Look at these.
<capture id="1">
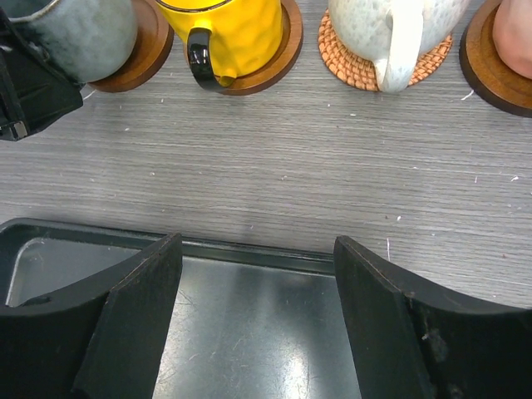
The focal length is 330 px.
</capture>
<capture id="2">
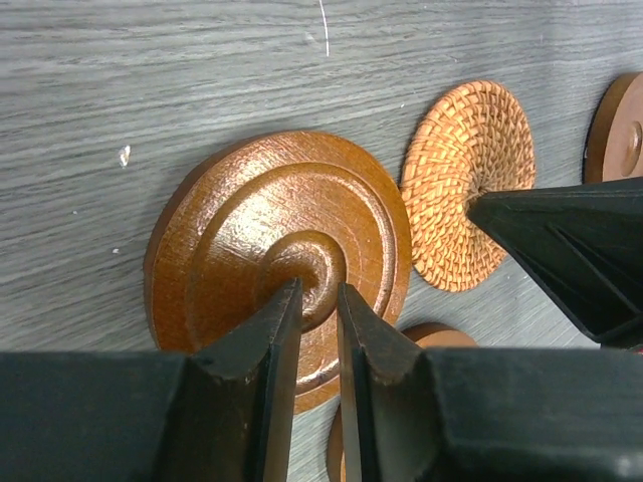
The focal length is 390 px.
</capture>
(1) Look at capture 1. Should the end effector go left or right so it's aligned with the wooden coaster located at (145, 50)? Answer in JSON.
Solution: {"estimate": "left"}
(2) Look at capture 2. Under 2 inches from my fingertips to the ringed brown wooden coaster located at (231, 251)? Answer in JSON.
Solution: {"estimate": true}
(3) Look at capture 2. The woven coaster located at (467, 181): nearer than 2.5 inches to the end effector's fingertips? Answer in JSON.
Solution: {"estimate": false}
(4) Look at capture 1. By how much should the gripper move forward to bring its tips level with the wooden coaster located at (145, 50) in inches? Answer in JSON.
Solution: {"estimate_in": 8.8}
